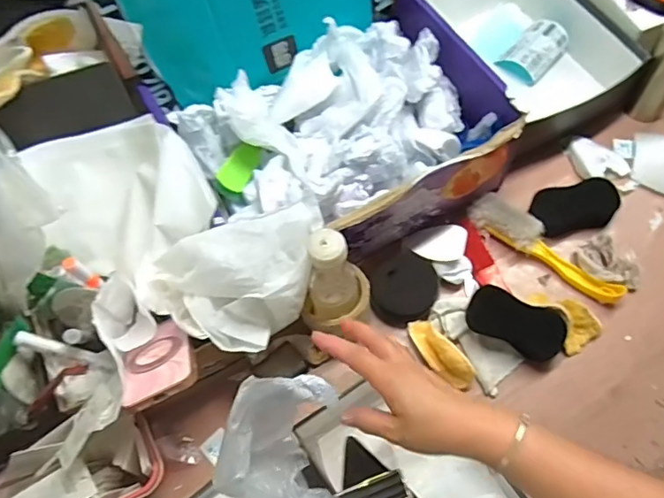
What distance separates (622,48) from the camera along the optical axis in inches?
29.50

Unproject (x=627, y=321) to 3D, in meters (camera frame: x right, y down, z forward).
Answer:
(0.393, 0.096, 0.644)

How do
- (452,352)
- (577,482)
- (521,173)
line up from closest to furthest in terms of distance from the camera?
(577,482) < (452,352) < (521,173)

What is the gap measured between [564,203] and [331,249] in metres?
0.378

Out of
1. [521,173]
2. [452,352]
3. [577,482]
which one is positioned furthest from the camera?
[521,173]

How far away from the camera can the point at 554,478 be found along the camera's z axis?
340 mm

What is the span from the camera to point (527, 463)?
351mm

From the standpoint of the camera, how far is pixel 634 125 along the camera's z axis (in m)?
0.801

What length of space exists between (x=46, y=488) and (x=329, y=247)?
37.7 cm

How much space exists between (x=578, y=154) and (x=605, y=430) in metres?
0.398

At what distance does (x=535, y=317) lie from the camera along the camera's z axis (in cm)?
61.6

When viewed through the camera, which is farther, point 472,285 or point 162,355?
point 472,285

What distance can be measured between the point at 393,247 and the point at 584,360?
0.977 ft

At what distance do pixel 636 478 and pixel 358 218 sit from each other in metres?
0.377

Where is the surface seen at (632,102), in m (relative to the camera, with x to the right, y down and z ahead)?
(0.461, -0.222, 0.777)

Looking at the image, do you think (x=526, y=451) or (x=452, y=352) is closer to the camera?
(x=526, y=451)

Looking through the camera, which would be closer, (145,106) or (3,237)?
(3,237)

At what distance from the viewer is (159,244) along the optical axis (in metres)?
0.606

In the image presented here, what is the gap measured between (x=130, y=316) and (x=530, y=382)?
0.484m

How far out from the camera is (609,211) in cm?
70.3

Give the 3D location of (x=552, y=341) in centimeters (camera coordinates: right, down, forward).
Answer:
(27.8, 11.7, 61.5)

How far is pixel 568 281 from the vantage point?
67.8cm

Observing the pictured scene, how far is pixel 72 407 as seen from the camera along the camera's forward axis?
0.543 m
